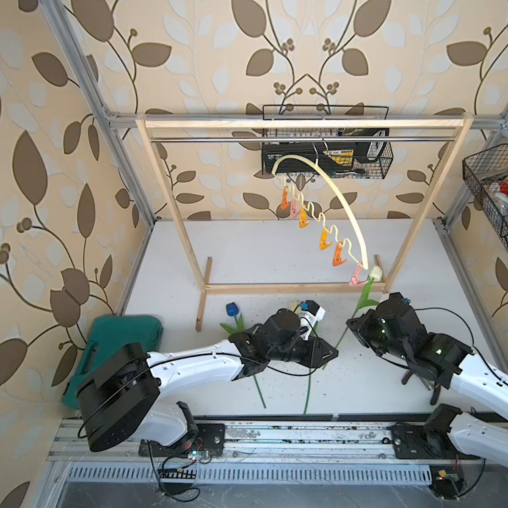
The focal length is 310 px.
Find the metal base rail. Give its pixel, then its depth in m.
(267, 440), 0.767 m
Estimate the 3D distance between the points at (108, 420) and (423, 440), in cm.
69.3
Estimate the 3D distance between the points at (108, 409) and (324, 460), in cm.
53.2
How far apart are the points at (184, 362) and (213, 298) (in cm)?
51.4
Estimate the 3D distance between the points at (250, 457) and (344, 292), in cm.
53.3
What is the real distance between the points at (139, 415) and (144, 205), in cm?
92.1
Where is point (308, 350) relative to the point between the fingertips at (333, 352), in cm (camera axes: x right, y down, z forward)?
-6.8, -2.7, -7.4
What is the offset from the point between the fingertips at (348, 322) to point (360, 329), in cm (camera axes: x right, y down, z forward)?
0.3, -1.0, -11.1
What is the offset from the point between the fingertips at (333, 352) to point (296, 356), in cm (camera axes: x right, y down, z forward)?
-9.6, -1.7, -8.3
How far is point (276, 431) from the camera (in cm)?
77.4
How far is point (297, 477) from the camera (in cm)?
71.4
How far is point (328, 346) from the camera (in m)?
0.733
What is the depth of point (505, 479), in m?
0.707
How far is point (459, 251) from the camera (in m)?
1.192
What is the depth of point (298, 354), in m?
0.686
